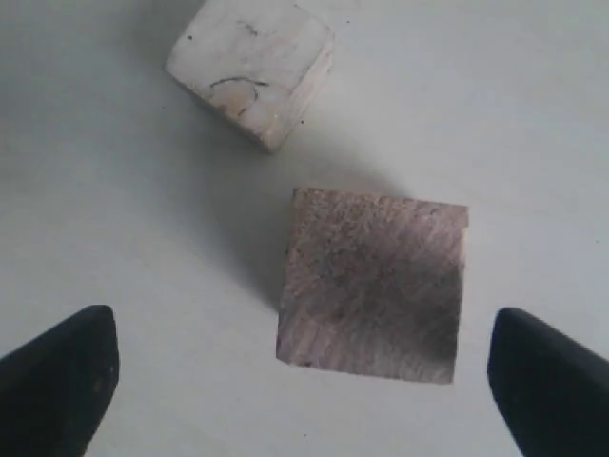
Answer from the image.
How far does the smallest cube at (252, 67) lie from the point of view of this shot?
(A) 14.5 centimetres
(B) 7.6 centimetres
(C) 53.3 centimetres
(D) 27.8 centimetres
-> A
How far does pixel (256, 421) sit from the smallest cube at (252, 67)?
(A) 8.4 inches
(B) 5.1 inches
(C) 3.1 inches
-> B
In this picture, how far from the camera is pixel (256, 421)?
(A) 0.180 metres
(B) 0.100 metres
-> A
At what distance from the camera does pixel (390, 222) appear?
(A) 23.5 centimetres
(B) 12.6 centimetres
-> B
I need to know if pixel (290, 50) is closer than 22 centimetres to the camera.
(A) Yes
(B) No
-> A
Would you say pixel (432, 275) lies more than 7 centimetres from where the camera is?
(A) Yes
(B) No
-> A
